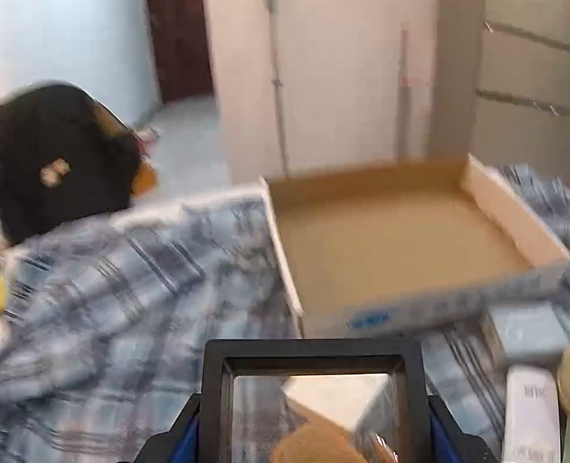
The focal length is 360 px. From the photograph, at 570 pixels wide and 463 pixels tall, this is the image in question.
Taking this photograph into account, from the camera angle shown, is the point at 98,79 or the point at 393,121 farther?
the point at 98,79

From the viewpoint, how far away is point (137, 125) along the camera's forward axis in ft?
11.423

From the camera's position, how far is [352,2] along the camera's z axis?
1293mm

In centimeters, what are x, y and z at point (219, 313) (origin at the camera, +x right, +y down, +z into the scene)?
(-5.2, 6.3, 27.5)

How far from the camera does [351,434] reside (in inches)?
6.81

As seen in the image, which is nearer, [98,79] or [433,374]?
[433,374]

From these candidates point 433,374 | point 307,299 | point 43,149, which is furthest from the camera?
point 43,149

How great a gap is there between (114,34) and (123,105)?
2.463ft

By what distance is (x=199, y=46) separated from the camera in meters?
3.690

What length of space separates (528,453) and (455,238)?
225mm

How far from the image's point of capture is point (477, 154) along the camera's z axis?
1.161 meters

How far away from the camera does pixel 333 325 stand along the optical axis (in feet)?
0.751

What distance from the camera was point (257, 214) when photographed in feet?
1.279

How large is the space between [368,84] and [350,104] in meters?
0.124

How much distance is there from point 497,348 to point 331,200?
0.232 metres

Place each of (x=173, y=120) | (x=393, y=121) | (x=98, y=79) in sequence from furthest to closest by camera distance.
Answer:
(x=173, y=120) > (x=98, y=79) > (x=393, y=121)

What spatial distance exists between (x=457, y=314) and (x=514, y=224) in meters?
0.143

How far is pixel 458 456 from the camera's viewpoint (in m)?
0.068

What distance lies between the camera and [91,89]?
253.5cm

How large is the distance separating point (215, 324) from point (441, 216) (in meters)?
0.253

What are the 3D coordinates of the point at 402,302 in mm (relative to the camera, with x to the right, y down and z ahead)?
(77, 45, 226)

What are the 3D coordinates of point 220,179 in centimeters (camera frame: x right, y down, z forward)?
(-39.5, -33.3, 221.8)

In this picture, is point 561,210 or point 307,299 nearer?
point 307,299
